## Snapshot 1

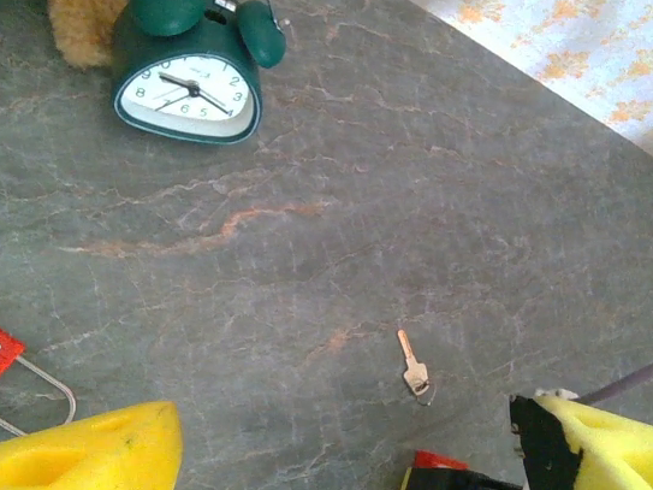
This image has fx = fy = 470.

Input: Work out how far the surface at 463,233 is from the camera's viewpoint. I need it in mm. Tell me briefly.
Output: About 440 millimetres from the camera.
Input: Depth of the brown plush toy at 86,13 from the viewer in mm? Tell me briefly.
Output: Roughly 270 millimetres.
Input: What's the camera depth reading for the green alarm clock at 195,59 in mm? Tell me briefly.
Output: Its depth is about 252 millimetres.
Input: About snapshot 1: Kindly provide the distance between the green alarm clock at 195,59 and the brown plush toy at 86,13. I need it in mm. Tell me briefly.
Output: It's about 76 millimetres.
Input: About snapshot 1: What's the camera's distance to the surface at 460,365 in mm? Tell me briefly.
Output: Maybe 407 millimetres.
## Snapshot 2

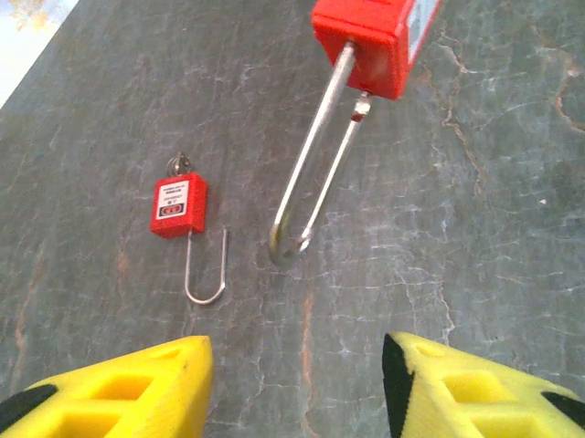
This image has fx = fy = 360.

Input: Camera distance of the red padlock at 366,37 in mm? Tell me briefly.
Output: Somewhere near 79 millimetres.
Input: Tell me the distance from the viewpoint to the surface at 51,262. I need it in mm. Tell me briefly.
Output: That's 331 millimetres.
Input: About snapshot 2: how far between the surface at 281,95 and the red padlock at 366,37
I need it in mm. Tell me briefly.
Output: That's roughly 248 millimetres.
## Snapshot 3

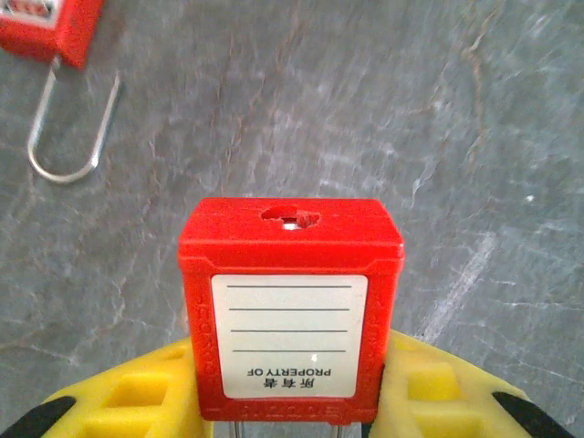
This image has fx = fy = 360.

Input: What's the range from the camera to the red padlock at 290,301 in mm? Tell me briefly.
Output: 64 millimetres or so.
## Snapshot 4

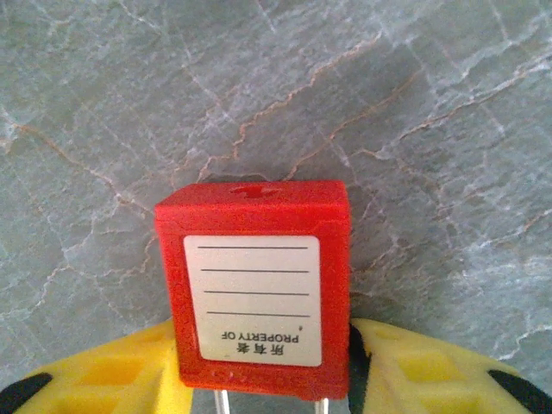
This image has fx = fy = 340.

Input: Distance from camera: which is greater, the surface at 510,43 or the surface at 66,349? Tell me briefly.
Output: The surface at 66,349 is further away.
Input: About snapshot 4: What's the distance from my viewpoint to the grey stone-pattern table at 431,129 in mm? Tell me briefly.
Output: 72 millimetres or so.
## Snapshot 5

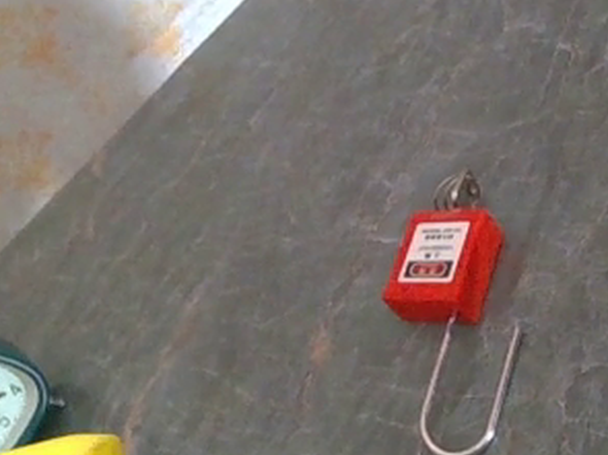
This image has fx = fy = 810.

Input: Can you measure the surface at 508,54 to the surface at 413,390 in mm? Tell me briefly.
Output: Around 196 millimetres.
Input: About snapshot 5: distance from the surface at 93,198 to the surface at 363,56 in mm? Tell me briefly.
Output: The distance is about 227 millimetres.
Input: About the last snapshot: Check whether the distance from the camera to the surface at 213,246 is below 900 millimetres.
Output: yes
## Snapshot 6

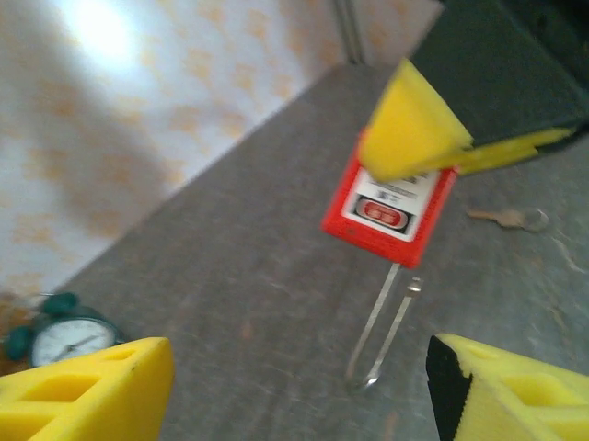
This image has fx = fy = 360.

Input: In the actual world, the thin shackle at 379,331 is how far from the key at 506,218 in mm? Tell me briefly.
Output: Looks like 177 millimetres.
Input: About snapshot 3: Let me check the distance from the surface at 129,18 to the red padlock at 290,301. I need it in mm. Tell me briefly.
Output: They're about 186 millimetres apart.
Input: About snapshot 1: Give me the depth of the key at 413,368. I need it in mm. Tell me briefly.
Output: Roughly 376 millimetres.
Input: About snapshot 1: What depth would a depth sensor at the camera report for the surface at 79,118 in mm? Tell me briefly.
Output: 287 millimetres.
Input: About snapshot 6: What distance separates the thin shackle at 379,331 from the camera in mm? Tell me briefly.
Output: Roughly 331 millimetres from the viewpoint.
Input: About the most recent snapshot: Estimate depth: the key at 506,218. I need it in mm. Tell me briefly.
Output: Roughly 366 millimetres.
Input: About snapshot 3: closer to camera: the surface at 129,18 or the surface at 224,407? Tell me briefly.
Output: It's the surface at 224,407.
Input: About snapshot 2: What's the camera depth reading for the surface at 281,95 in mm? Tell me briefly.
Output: It's about 316 millimetres away.
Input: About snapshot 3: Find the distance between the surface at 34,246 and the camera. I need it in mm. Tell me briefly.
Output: Somewhere near 164 millimetres.
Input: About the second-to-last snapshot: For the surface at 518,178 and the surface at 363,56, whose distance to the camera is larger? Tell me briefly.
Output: The more distant is the surface at 363,56.
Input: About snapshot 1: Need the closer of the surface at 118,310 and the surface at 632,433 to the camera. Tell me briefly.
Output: The surface at 632,433, it seems.
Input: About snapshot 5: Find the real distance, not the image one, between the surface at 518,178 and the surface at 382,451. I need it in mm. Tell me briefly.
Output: It's about 137 millimetres.
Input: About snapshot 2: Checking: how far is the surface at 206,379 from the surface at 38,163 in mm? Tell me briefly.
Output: My estimate is 414 millimetres.
